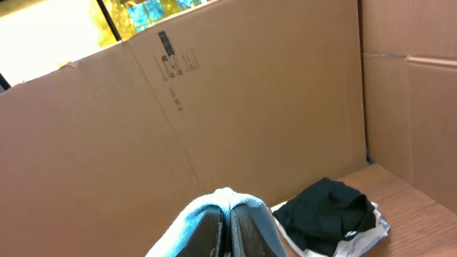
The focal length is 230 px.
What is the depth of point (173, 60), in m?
0.65
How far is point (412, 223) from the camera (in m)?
0.67
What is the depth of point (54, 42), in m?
1.86
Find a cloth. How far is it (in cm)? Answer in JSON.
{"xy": [323, 218], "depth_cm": 63.6}
